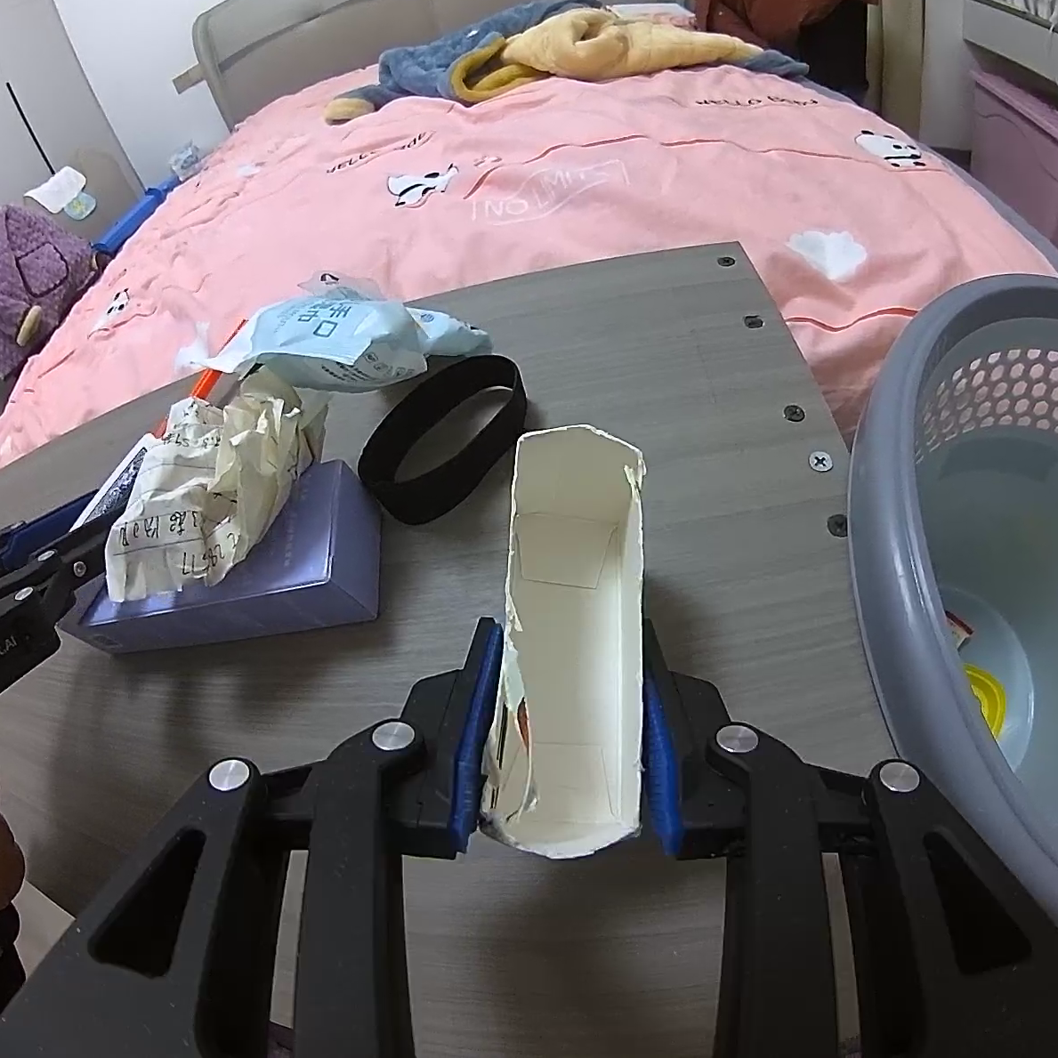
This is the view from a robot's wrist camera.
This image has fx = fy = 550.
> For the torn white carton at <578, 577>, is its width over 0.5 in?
yes
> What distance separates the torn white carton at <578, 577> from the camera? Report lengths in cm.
Around 10.3 cm.
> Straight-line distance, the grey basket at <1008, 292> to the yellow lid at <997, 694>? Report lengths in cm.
approx 28.9 cm
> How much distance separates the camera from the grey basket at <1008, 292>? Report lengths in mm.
I'd estimate 160 mm.
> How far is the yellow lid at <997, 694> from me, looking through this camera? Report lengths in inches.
The camera is 11.2 in from the yellow lid at <997, 694>.
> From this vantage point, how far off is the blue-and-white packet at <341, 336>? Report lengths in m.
About 0.142 m.
